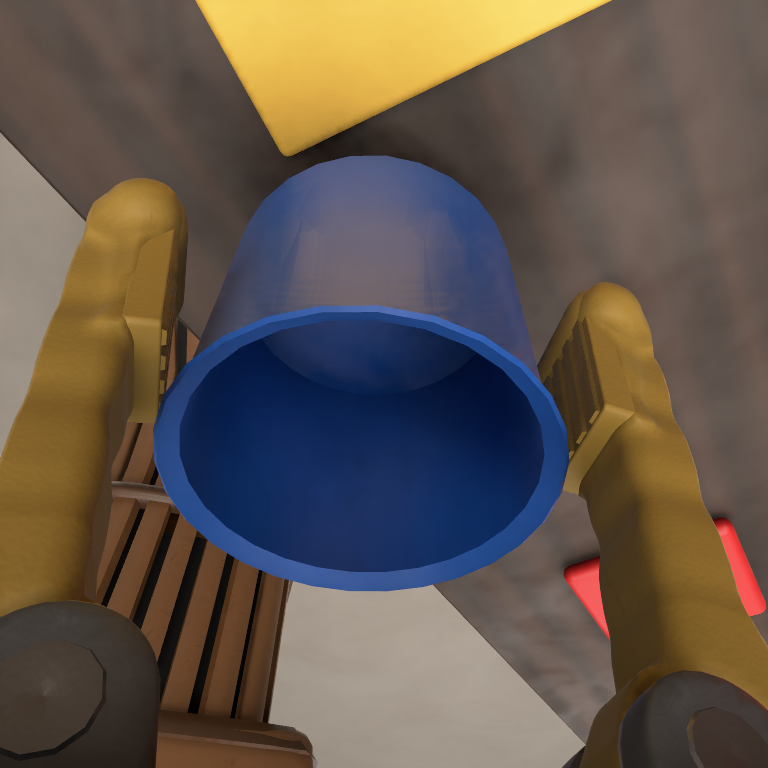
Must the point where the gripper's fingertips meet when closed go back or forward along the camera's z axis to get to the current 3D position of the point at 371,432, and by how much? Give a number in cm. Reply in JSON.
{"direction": "forward", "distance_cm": 3.2}

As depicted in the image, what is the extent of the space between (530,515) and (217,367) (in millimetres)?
71

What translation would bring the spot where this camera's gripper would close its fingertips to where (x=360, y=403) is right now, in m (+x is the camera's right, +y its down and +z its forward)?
(-0.005, 0.024, 0.041)

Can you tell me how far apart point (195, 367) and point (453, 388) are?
0.278ft

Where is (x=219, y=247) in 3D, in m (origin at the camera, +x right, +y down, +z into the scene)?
(-0.047, -0.039, 0.184)

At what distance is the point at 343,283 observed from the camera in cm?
9.8

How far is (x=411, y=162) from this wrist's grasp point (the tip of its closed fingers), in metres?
0.031

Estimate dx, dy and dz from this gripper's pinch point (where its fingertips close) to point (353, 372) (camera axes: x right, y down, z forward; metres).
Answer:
(-0.007, 0.015, 0.039)

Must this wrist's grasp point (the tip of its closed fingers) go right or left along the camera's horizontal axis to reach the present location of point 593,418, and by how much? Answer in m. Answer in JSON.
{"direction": "right", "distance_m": 0.037}

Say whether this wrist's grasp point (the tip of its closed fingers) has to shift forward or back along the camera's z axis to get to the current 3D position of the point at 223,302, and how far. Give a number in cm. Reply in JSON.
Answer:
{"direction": "back", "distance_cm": 2.2}

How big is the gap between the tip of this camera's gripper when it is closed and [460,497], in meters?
0.047

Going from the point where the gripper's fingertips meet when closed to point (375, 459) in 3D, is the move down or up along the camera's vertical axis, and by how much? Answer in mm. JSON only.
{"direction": "down", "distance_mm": 37}

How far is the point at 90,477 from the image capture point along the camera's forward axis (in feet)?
0.240

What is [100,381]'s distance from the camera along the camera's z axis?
0.085 metres

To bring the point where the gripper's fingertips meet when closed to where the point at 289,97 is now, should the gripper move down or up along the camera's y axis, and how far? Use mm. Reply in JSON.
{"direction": "up", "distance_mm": 51}

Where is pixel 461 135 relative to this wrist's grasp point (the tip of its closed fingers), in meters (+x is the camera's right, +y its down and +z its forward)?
(0.021, -0.045, 0.029)

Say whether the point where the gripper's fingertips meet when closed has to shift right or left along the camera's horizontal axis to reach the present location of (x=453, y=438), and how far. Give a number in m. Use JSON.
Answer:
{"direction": "right", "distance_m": 0.018}

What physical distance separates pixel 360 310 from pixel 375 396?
0.293 feet

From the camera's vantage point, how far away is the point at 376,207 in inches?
4.65

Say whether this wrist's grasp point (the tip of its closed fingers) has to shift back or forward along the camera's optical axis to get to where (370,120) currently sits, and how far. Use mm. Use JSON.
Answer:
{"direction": "forward", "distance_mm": 27}
